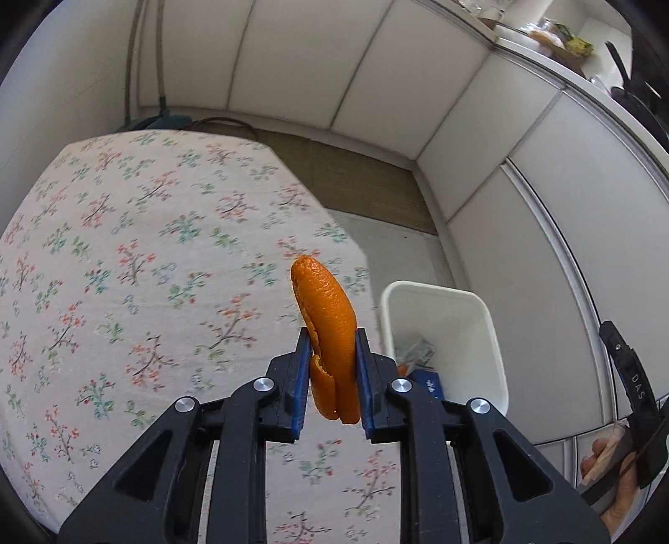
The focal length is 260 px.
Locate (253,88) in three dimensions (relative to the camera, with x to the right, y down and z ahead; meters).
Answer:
(-0.282, -0.642, 0.695)

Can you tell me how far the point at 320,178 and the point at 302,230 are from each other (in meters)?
0.561

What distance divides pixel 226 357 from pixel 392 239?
0.679 meters

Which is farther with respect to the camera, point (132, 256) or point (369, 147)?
point (369, 147)

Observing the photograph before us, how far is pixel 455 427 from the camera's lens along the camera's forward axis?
0.201 feet

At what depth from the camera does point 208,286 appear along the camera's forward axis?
0.247 metres

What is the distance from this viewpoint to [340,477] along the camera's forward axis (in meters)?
0.191

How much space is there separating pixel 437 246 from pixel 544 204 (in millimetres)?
450

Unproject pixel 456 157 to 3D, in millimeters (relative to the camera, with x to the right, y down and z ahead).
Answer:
(432, -411, 775)

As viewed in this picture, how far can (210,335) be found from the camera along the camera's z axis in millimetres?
223

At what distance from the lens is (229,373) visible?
8.33 inches

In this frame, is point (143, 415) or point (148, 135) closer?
point (143, 415)

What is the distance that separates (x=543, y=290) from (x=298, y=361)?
611mm

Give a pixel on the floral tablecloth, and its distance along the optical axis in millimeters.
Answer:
(126, 272), 214 millimeters

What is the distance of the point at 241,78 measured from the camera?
65.2 cm

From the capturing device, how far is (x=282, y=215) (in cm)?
33.8

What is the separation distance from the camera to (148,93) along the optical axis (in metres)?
0.586

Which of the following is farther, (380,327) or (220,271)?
(380,327)
